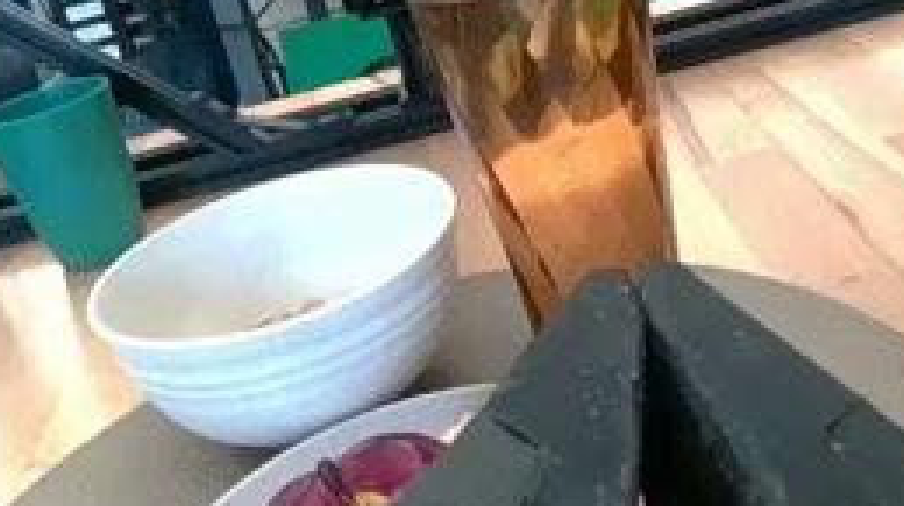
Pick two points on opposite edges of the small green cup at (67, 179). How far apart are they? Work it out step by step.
Real size: about 6.6 cm
Endpoints: (18, 198), (125, 157)
Size in the image = sqrt((125 - 18)^2 + (198 - 157)^2) = 115 px
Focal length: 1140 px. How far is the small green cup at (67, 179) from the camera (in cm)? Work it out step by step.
Distance from the camera = focal length * real size / size in the image = 1140 * 6.6 / 115 = 65.4 cm
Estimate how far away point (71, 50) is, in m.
0.741
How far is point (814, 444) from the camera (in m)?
0.070
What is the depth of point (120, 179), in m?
0.696
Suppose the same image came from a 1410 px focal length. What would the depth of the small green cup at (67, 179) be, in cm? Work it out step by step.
Distance from the camera = focal length * real size / size in the image = 1410 * 6.6 / 115 = 80.9 cm
